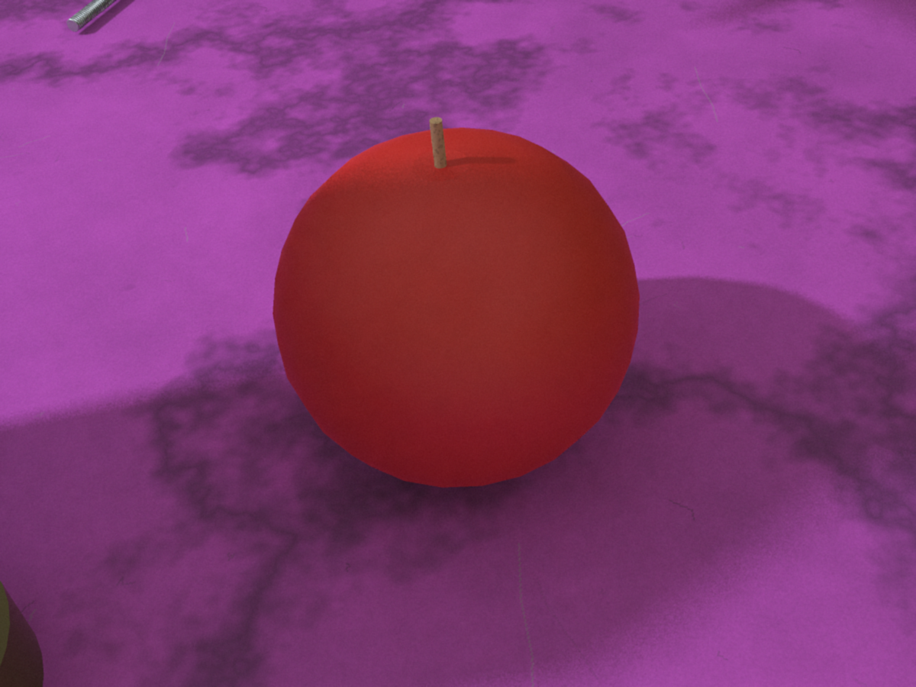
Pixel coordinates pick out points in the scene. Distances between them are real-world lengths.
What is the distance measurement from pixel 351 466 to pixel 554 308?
7.8 cm

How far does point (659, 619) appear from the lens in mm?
214

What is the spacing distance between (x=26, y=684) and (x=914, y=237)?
0.837 ft

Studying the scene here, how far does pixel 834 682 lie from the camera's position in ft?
0.66

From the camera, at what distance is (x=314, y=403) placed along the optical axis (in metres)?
0.22

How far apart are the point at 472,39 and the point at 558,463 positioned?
224 millimetres

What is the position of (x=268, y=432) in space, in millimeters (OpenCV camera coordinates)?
(-48, 22, 262)

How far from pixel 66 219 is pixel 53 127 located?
0.215 feet

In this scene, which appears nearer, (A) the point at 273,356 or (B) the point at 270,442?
(B) the point at 270,442

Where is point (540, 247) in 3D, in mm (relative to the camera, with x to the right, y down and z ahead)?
(16, -18, 199)

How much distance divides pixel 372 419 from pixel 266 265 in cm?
12.2

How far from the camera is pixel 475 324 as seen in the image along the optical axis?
0.20m

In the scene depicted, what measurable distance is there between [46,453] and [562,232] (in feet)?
0.48

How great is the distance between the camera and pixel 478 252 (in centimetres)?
19.6

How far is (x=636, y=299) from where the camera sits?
0.22 metres

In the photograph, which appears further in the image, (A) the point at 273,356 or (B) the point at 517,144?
(A) the point at 273,356

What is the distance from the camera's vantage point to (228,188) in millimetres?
347

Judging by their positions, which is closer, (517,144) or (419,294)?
(419,294)

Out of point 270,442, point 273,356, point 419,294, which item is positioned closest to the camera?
point 419,294

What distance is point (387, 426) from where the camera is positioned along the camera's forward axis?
20.6 cm

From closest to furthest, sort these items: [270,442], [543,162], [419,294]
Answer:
[419,294] < [543,162] < [270,442]

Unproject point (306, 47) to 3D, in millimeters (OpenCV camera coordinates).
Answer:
(-61, -119, 419)

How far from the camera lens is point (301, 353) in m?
0.21
